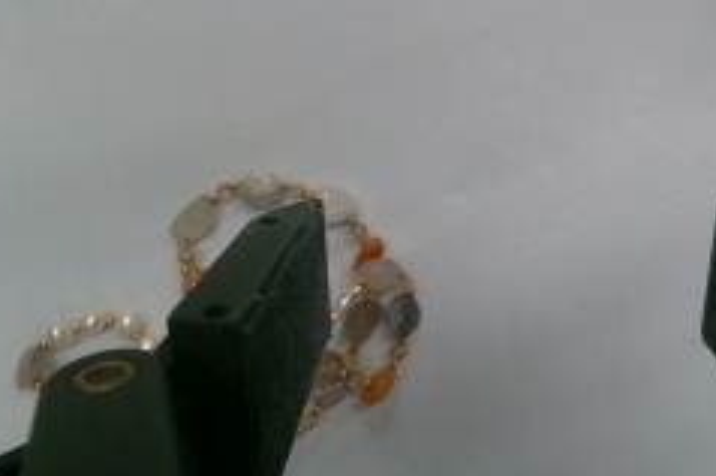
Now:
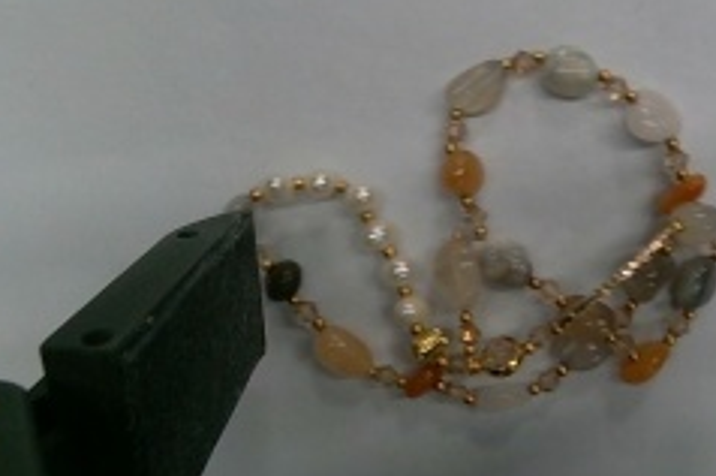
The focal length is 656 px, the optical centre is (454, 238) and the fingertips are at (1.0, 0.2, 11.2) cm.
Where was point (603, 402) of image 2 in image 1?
[361, 423]
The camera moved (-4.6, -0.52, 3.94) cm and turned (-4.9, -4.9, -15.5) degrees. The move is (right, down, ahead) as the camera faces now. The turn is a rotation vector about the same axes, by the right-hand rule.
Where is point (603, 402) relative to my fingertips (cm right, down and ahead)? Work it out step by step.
Same point in image 1: (361, 423)
Lens distortion: small
Without the rotation = (361, 423) rotated by (4.9, 4.9, 15.5) degrees = (381, 340)
Parallax in x = 381 - 603 = -222 px
Pixels from centre = 381 - 454 = -73 px
Depth = (focal length · move right - pixels from centre · move ahead) / parallax = (656 · (-4.6) - (-73) · 3.94) / (-222) = (-3017.6 - (-287.62)) / (-222) = -2729.98 / (-222) = 12.3 cm
Right of the camera = (x - centre x) · depth / focal length = (603 - 454) · 12.3 / 656 = 2.8 cm
Down from the camera = (y - centre y) · depth / focal length = (402 - 238) · 12.3 / 656 = 3.1 cm
From the fingertips = (right, down, depth) - fingertips = (2.8, 3.1, 12.3) - (1.0, 0.2, 11.2) = (1.8, 2.9, 1.1) cm
Would the fingertips close on that exact spot? no
